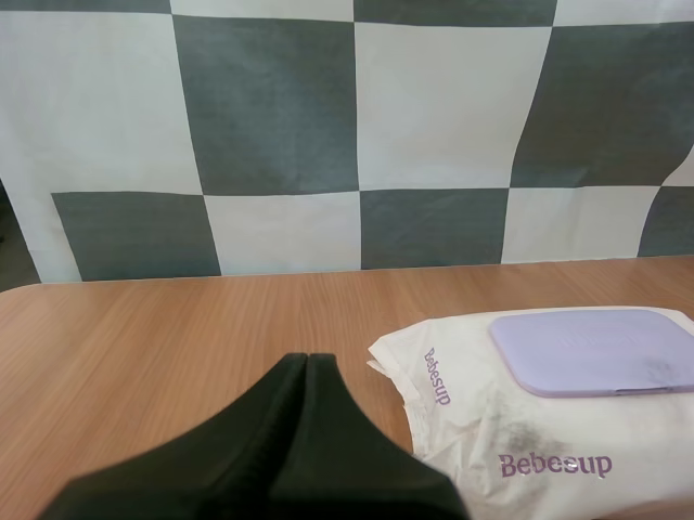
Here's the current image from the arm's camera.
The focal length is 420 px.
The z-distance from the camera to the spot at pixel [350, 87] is 0.377 meters.
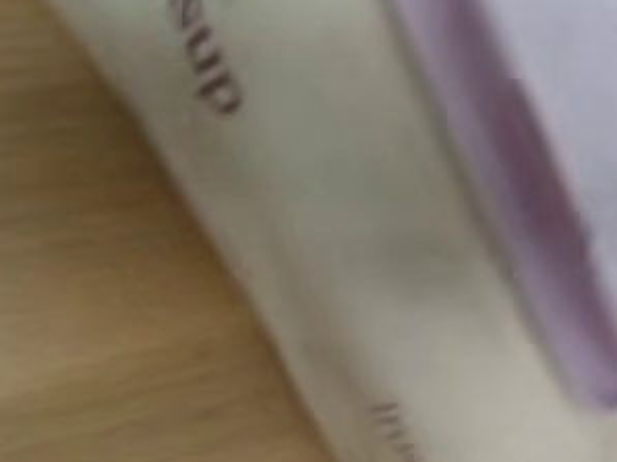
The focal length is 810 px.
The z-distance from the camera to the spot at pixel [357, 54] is 0.132 meters.
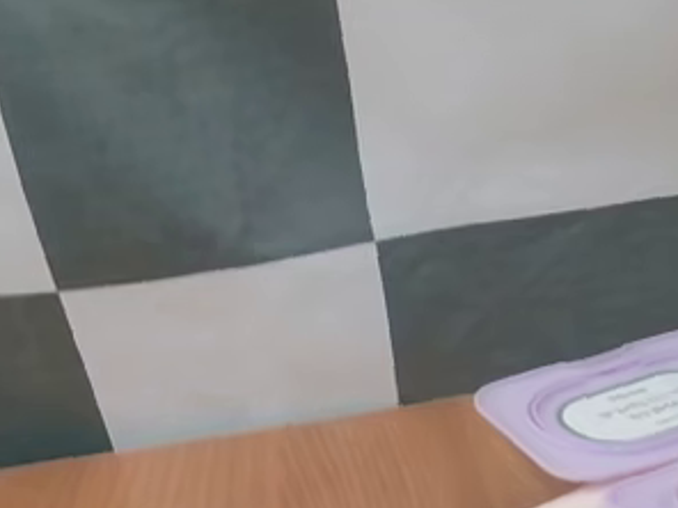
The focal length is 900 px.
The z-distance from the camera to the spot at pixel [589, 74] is 0.402 meters.
